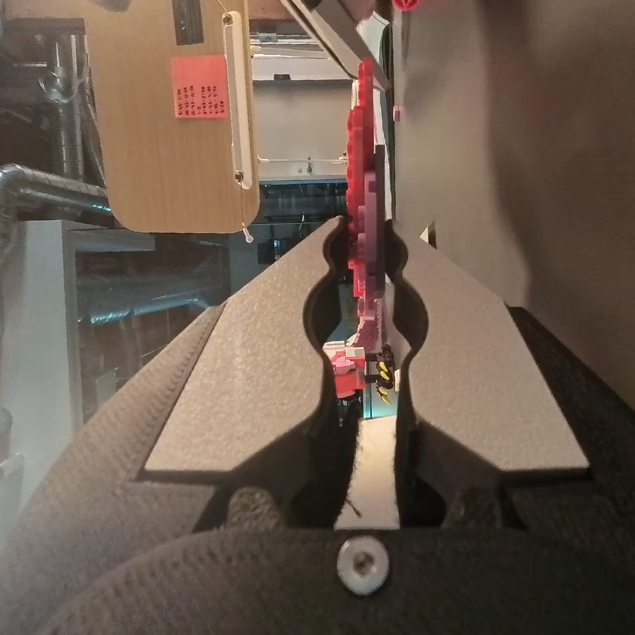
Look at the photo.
Input: what depth is the spot at (454, 55) at
Use a full sentence.
Output: Seen from the camera, the spot at (454, 55) lies at a depth of 6.1 in.
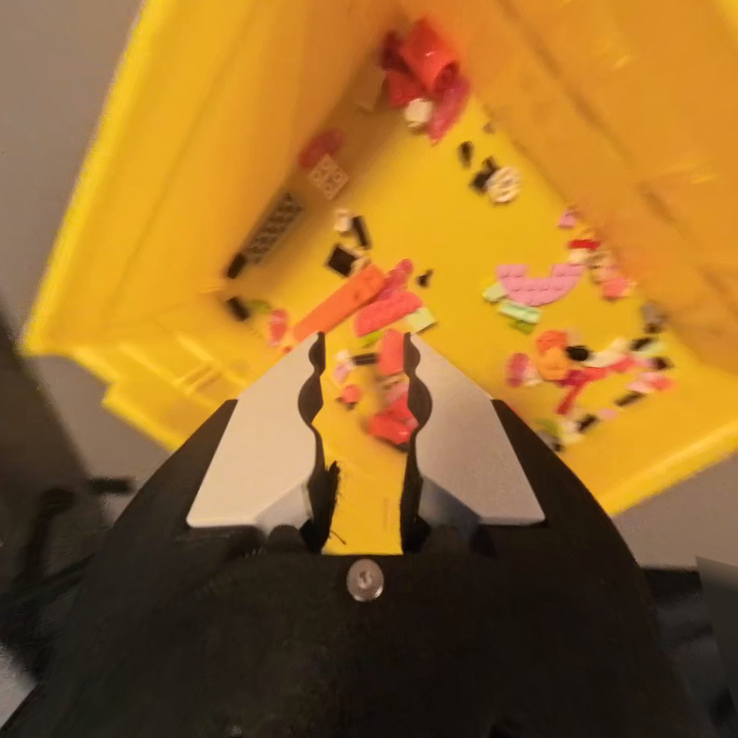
Input: what depth is the spot at (54, 133) at
Use a full sentence.
Output: Seen from the camera, the spot at (54, 133) lies at a depth of 7.2 in.
